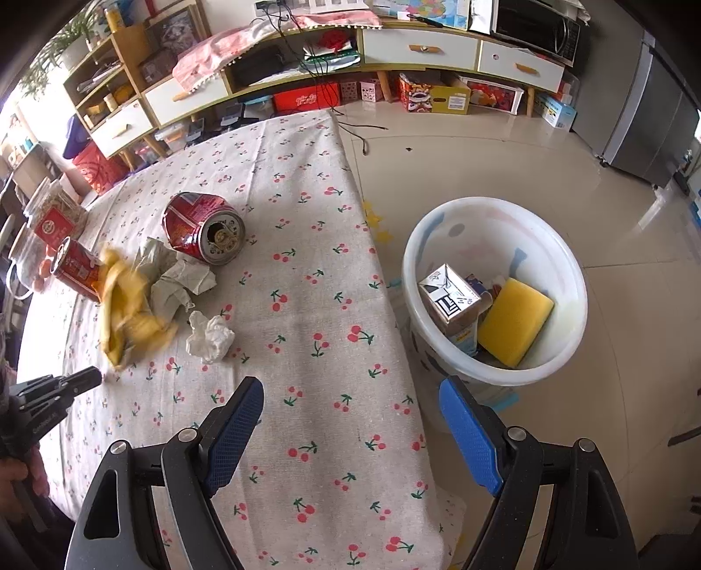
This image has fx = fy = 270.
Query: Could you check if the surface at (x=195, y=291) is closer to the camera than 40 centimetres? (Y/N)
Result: Y
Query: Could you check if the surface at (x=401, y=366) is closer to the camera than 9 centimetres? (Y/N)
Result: N
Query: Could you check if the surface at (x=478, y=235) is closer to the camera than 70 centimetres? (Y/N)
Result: Y
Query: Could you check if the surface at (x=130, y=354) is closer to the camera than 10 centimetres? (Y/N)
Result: N
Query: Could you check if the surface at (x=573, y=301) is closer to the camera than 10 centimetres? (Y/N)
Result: N
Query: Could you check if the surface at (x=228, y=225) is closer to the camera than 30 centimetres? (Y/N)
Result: Y
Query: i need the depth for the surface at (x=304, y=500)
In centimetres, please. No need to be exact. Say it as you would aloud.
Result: fourteen centimetres
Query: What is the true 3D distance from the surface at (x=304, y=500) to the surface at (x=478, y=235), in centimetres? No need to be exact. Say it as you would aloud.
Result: thirty-one centimetres
